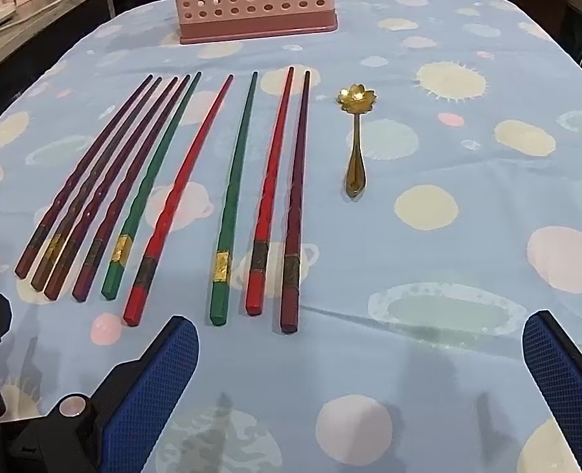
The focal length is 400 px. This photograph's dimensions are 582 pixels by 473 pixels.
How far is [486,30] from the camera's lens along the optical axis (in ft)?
1.28

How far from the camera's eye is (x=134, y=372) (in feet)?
0.29

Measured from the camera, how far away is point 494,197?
214mm

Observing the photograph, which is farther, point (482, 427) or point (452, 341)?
point (452, 341)

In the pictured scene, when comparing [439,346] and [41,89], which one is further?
[41,89]

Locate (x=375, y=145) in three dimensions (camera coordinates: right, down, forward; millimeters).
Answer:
(55, -61, 259)

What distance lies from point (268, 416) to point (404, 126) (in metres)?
0.21

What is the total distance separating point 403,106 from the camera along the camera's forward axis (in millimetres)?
286

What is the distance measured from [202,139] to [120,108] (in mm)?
120

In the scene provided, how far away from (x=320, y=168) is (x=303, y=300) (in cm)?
9.6

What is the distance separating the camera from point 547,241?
0.617ft

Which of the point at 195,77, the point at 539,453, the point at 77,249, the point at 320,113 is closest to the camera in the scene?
the point at 539,453

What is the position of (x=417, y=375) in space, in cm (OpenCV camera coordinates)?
(5.1, 5.9, 15.6)

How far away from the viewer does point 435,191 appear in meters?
0.22

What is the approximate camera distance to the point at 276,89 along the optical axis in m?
0.32

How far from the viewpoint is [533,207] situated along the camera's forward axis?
20.5 cm

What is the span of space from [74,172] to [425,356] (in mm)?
275

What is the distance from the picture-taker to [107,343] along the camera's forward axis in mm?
184

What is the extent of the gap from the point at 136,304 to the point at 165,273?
0.95 inches

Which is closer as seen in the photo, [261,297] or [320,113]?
[261,297]

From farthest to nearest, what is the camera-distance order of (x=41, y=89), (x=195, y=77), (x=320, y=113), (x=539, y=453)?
1. (x=41, y=89)
2. (x=195, y=77)
3. (x=320, y=113)
4. (x=539, y=453)

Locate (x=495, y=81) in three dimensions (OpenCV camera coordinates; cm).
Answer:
(17.8, -13.8, 30.4)

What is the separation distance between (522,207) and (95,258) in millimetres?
252
